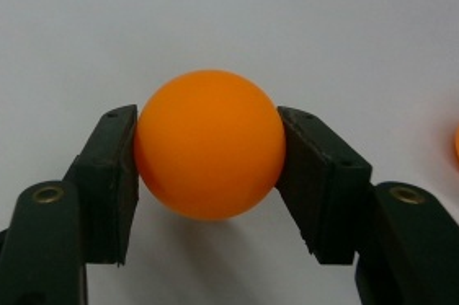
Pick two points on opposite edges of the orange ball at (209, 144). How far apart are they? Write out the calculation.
Real size ≈ 3.3 cm
Opposite edges: (157, 92), (262, 197)
Apparent size = √((262 − 157)² + (197 − 92)²) = 148 px
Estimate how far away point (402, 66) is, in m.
0.175
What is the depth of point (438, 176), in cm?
15.0
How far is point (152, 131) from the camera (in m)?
0.073
